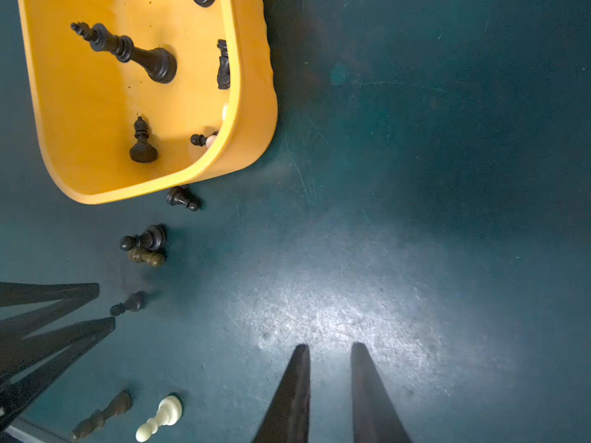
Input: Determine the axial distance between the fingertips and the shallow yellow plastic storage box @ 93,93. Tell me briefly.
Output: Estimated 172 millimetres.
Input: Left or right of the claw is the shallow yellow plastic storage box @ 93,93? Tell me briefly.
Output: Looks like left.
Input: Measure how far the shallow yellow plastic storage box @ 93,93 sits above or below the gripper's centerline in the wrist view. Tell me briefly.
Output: Around 63 millimetres up, I think.
